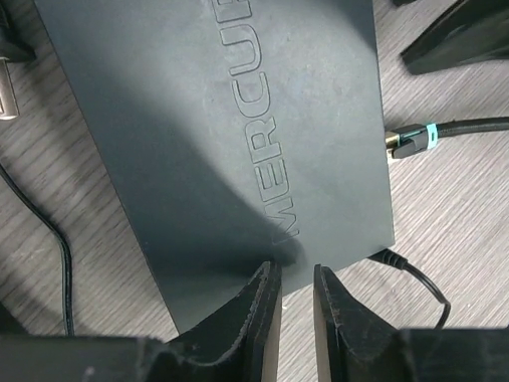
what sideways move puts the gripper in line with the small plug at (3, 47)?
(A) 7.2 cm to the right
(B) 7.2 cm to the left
(B)
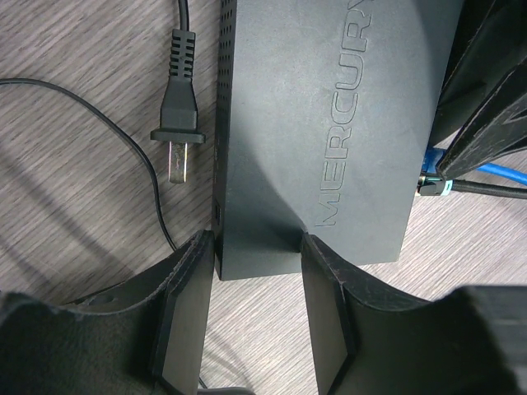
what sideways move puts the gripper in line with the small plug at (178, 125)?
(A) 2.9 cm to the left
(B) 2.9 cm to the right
(A)
